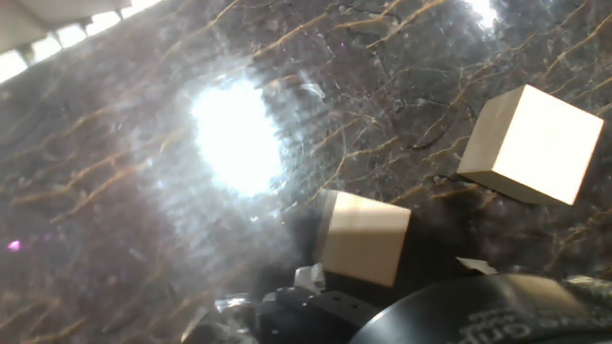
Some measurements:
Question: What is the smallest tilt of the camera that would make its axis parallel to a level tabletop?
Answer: ~85°

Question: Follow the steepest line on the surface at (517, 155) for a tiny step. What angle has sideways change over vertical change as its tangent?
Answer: ~88°

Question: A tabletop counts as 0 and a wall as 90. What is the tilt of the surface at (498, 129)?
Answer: ~88°

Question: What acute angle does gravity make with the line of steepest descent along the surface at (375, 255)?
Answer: ~89°

